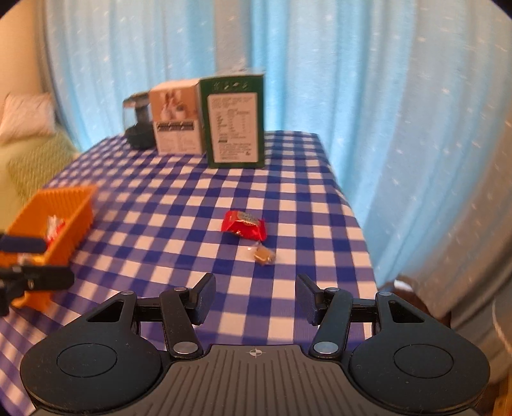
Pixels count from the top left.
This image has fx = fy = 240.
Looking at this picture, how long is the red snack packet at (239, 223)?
Roughly 7 centimeters at its longest.
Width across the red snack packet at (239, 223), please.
Somewhere near 4 centimeters.
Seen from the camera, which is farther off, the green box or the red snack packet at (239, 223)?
The green box is further away.
